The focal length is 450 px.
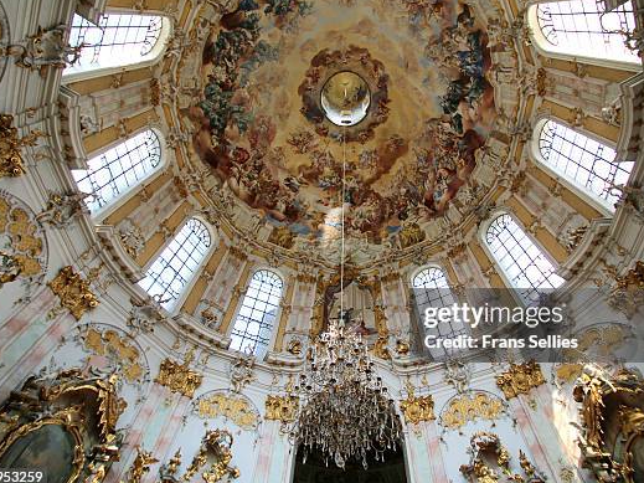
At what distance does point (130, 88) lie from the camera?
13383 mm

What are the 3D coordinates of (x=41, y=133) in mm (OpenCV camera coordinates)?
(-6150, -2375, 10127)

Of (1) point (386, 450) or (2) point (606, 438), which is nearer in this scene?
(2) point (606, 438)

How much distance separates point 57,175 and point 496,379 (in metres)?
12.2

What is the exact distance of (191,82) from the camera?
16.0 m

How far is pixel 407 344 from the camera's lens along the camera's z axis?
14.7 meters

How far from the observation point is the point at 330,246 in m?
19.0

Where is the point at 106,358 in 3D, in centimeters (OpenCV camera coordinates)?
(-513, 278, 1092)

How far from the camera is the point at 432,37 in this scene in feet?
57.7

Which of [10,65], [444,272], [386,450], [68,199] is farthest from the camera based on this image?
[444,272]

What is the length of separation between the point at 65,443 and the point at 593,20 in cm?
1581

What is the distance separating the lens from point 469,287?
15339mm

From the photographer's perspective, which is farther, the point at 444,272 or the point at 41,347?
the point at 444,272

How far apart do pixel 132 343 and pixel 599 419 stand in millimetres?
11021

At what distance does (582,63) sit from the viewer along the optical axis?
11.5m

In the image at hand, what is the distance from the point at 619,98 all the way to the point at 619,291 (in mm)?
4435

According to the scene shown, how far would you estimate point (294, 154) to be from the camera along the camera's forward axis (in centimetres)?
2044

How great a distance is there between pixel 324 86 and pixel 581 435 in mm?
16655

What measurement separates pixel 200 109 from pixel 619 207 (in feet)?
45.8

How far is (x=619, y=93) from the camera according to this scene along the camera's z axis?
10.5m

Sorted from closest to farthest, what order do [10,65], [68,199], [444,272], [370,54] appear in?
[10,65] < [68,199] < [444,272] < [370,54]

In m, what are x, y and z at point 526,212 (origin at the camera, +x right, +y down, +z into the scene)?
(6.66, -0.93, 14.28)
